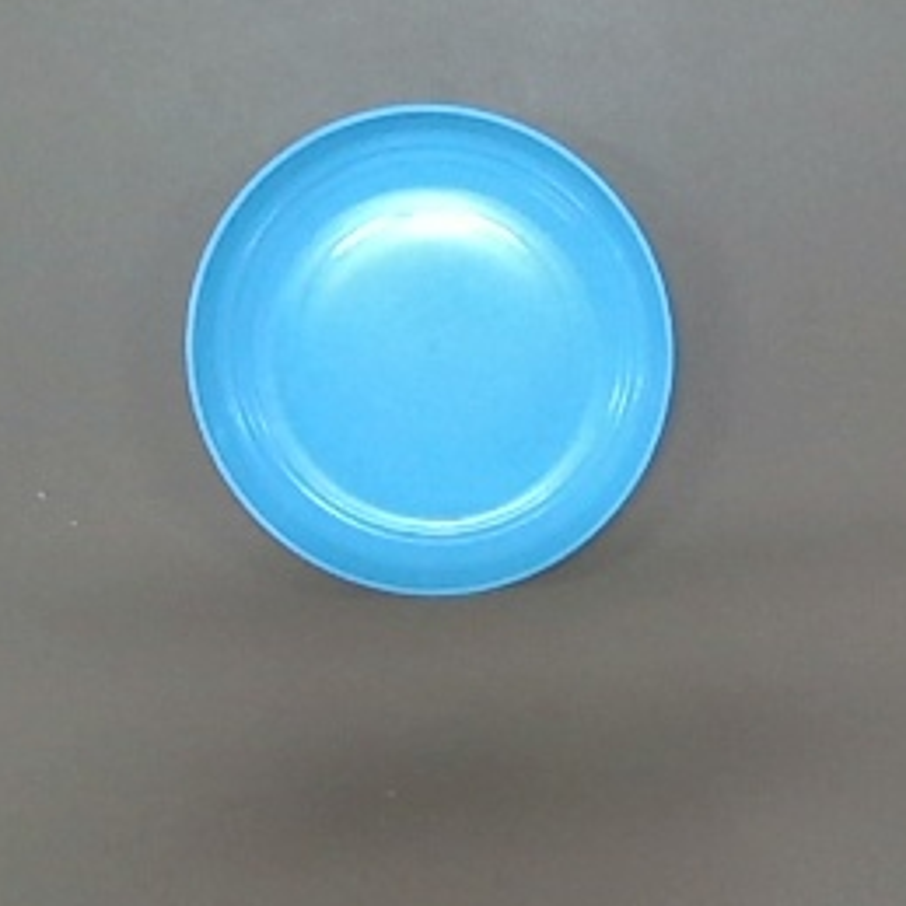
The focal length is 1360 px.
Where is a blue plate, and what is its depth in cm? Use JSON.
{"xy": [435, 351], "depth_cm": 56.9}
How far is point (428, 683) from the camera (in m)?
0.614
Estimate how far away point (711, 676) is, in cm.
61.5
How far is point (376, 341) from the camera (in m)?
0.568
